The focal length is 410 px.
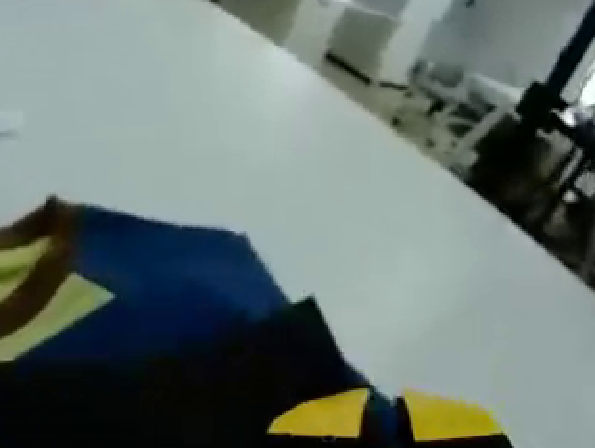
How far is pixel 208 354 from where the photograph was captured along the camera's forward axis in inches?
6.84

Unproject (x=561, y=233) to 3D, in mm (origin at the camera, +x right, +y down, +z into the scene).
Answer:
(1411, 54, 1871)

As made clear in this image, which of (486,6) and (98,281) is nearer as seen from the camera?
(98,281)

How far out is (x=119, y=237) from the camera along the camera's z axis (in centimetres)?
20.9

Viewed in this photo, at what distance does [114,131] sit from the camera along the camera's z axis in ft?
0.987

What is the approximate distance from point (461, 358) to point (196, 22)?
673 mm

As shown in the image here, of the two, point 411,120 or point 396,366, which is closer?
point 396,366

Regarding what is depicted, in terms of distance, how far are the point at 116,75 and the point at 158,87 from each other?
5.1 centimetres

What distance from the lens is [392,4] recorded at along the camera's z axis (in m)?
3.519

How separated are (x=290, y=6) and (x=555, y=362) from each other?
2773mm

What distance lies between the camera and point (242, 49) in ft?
1.947

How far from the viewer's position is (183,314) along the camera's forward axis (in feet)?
0.612

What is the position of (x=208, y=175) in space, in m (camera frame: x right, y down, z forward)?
(-0.066, -0.035, 0.295)

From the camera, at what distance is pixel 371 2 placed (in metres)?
3.657

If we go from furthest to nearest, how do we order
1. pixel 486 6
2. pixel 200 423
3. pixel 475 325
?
pixel 486 6, pixel 475 325, pixel 200 423

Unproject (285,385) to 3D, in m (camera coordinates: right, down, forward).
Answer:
(-0.008, 0.070, 0.168)

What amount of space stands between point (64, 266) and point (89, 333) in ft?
0.135

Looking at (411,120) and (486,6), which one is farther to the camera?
(486,6)

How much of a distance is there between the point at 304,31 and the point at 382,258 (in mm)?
2744

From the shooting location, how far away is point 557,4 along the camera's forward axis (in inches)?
126.60

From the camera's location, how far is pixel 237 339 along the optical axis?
183 millimetres

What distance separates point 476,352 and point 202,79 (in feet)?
1.288

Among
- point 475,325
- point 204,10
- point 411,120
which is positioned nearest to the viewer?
point 475,325
